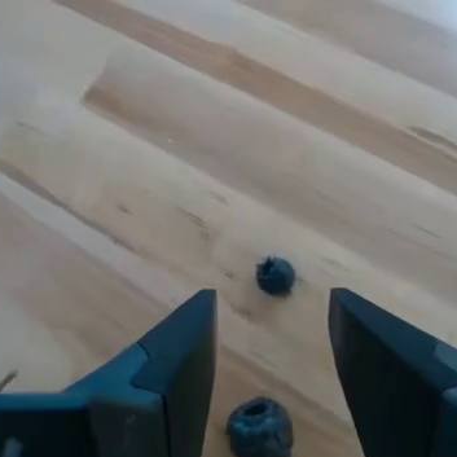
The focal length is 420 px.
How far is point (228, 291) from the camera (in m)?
0.171
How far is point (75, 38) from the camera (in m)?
0.220
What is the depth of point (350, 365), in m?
0.090
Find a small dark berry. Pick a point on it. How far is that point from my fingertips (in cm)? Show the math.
Where the fingertips would meet: at (279, 307), depth ≈ 10.9 cm
Small dark berry: at (260, 431), depth ≈ 13.8 cm
Ahead = object depth - fingertip depth = 13.8 - 10.9 = 2.9 cm
Right of the fingertips ≈ -0.3 cm
Down from the fingertips ≈ 4.6 cm
Straight-line distance = √(ahead² + right² + down²) = √(2.9² + (-0.3)² + 4.6²) = 5.4 cm
